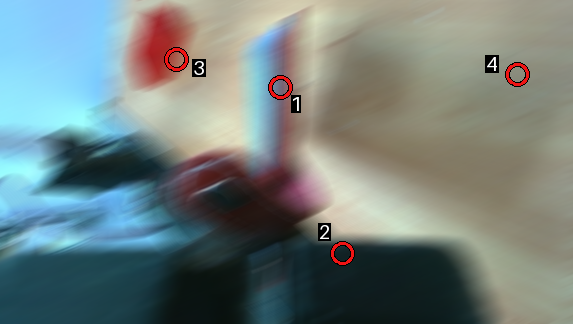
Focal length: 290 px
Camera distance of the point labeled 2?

3.3 cm

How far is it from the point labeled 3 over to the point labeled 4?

42.1 cm

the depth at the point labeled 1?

11.2 cm

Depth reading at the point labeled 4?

16.3 cm

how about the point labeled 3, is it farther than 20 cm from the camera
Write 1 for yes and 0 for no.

1

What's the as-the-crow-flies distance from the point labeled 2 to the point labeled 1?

8.8 cm

